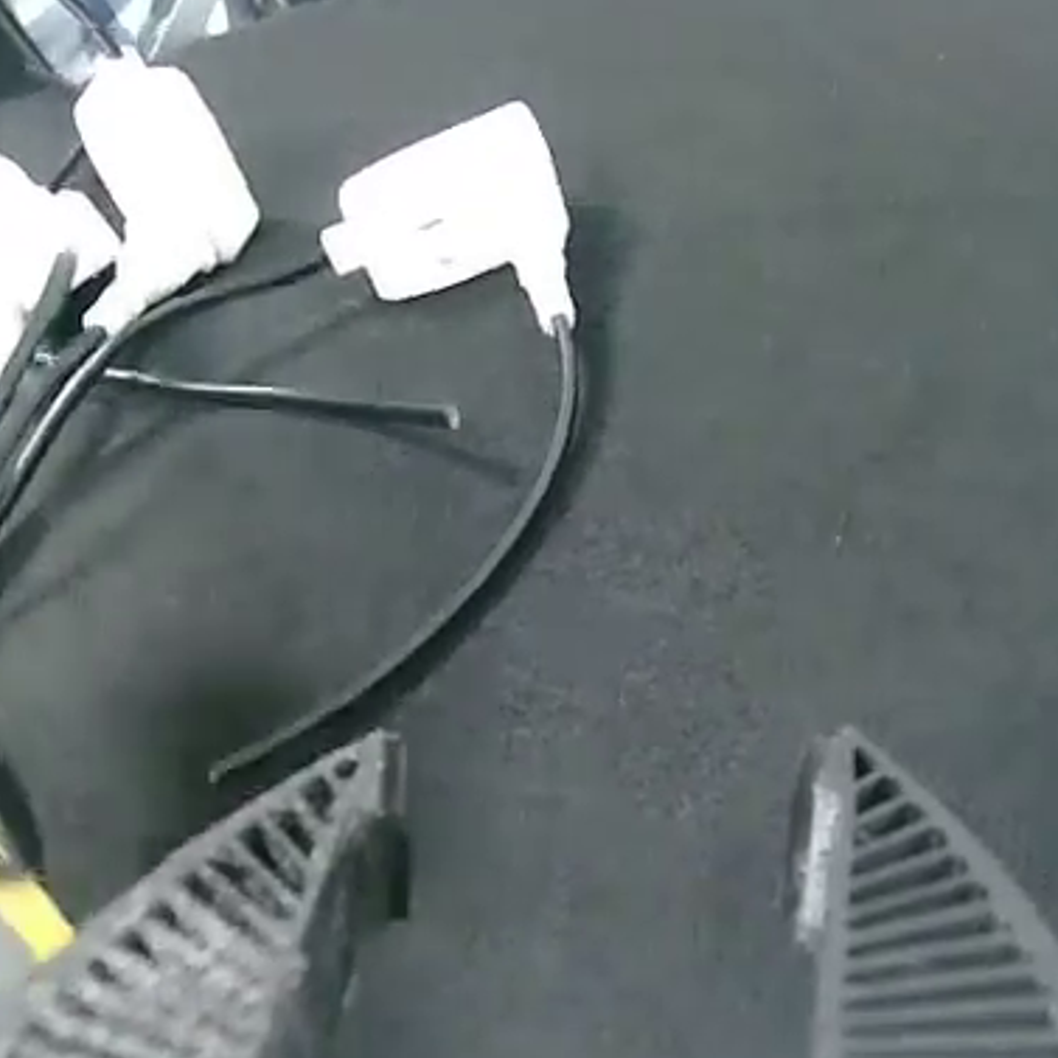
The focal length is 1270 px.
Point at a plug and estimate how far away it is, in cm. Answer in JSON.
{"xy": [456, 200], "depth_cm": 27.8}
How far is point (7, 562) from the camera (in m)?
0.286
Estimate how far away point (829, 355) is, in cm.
24.8
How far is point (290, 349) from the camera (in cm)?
29.9
